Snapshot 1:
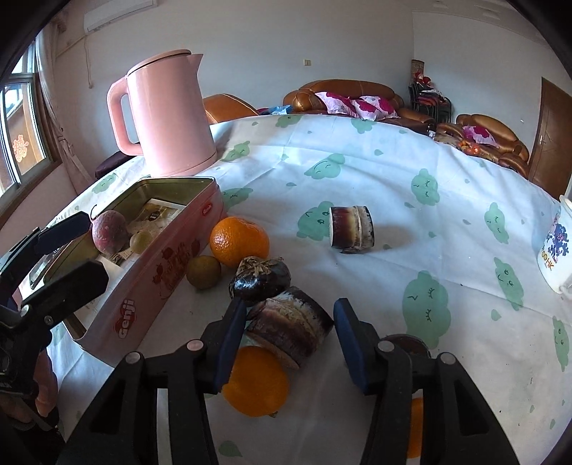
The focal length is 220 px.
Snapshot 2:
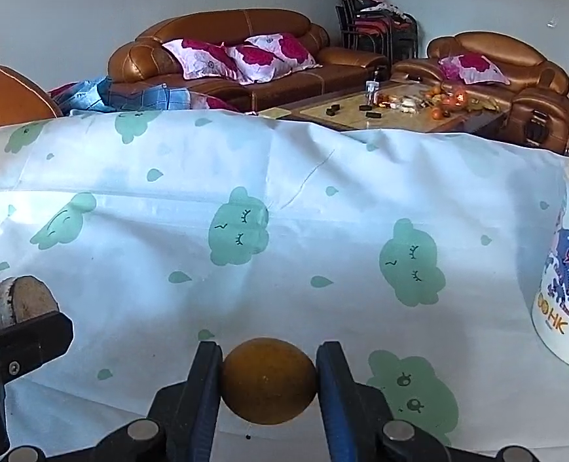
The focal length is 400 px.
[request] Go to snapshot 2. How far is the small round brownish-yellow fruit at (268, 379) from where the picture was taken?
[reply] It's about 10.3 centimeters away.
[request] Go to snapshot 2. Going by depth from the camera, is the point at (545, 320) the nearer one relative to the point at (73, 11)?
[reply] yes
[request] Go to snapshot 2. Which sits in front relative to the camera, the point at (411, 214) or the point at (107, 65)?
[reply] The closer one is the point at (411, 214).
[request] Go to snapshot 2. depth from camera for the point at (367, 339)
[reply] 20.2 centimeters, roughly.
